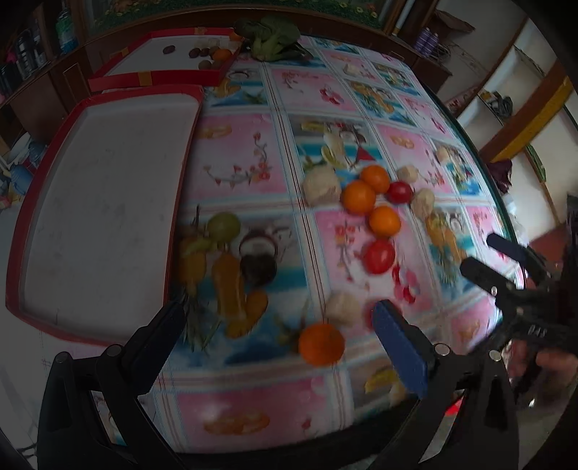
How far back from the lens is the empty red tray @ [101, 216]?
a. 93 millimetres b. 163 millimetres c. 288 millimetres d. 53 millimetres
b
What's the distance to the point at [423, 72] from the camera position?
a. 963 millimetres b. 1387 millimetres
a
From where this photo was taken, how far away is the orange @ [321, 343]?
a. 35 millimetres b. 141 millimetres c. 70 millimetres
b
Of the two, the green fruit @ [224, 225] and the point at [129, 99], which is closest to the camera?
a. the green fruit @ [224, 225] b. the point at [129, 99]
a
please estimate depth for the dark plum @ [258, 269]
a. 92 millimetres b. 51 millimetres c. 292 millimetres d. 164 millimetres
d
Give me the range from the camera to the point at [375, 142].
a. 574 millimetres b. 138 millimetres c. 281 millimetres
c
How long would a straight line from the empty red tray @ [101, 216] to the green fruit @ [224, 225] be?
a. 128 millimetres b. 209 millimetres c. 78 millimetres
a
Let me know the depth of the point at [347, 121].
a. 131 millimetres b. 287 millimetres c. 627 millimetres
b
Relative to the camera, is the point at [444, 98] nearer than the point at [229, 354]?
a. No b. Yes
a
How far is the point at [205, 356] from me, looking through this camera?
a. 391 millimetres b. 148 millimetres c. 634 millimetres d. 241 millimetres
b
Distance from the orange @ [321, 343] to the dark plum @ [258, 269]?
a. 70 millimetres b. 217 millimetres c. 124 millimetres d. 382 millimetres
a
